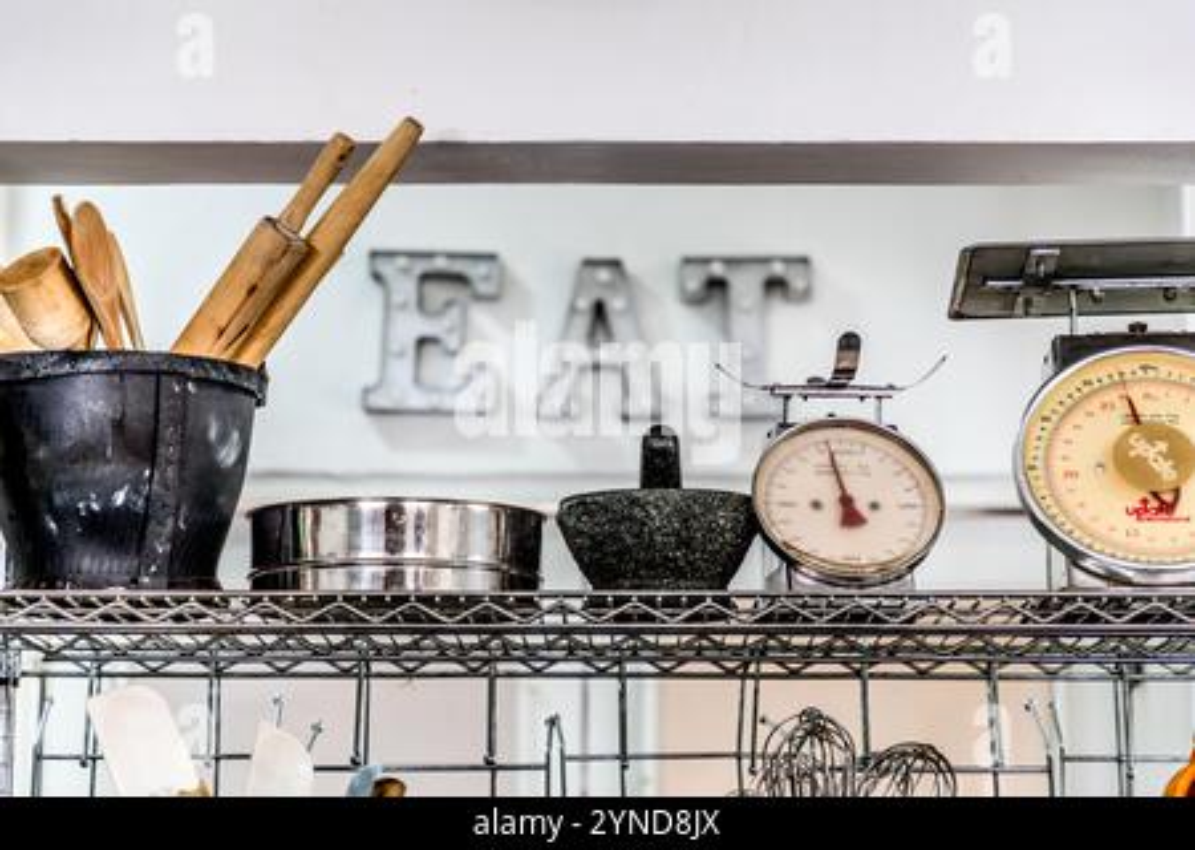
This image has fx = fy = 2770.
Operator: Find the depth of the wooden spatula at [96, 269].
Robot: 10.5 feet
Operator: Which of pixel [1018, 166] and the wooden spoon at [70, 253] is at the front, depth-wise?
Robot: The wooden spoon at [70, 253]
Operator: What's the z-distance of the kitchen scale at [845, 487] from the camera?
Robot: 10.5 feet
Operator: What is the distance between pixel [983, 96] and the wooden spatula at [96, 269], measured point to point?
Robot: 3.9 feet
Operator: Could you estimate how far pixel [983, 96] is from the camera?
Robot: 11.9 feet
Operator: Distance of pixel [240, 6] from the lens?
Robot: 12.1 feet
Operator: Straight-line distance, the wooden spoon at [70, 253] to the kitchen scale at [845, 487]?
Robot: 3.1 feet
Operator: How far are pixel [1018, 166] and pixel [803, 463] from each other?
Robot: 2.4 feet
